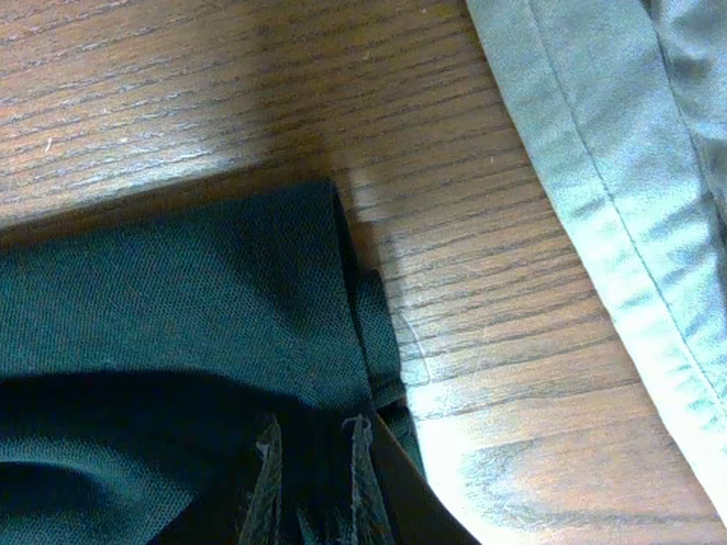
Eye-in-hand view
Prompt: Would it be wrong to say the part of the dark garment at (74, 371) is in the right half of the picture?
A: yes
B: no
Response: A

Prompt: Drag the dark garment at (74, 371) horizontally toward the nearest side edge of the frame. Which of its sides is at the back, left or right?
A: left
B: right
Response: B

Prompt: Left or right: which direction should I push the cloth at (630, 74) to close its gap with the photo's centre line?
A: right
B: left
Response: B

